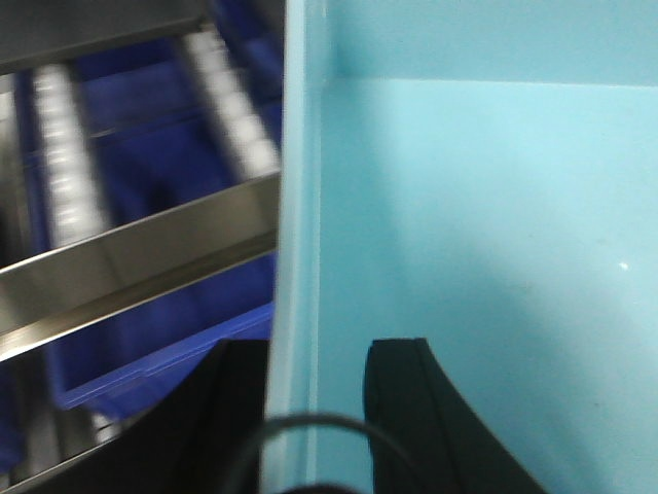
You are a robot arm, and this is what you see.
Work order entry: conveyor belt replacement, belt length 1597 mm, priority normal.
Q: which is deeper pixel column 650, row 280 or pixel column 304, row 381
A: Pixel column 650, row 280.
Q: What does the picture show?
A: A close view over the edge of a light blue bin, with black gripper fingers at the bottom and blurry metal bars over dark blue surfaces on the left.
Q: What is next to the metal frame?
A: A light blue bin is next to the metal frame, on its right.
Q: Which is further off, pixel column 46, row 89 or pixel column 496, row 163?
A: Pixel column 46, row 89.
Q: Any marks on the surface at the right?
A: It is mostly plain and smooth, with a few tiny pale specks.
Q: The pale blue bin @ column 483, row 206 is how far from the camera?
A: 211 mm.
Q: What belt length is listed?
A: The listed belt length is 1597 mm.
